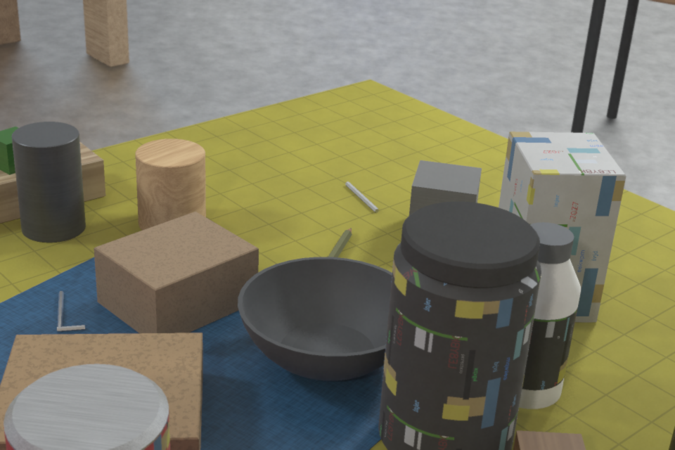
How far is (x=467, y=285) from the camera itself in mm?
539

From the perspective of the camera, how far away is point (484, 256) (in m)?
0.541

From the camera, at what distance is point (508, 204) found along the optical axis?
76.5 centimetres

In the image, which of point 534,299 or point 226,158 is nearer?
point 534,299

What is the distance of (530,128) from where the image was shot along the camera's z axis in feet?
8.873

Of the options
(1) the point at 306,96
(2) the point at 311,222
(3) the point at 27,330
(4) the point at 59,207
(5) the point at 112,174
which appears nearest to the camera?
(3) the point at 27,330

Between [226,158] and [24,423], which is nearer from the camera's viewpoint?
[24,423]

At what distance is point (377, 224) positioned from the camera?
0.883 meters

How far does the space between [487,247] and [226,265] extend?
23.5 cm

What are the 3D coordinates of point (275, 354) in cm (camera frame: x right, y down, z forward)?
(-3.9, 8.1, 64.9)

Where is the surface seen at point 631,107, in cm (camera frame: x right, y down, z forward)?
(82.1, -32.7, 287.7)

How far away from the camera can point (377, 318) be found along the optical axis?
2.377ft

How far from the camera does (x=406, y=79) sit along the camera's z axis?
2.990m

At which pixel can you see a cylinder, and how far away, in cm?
[169, 181], 81.5 cm

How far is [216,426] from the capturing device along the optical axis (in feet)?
2.082

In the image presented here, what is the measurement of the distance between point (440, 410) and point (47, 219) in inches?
15.35

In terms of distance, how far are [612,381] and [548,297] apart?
0.359 feet

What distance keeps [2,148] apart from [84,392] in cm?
41.7
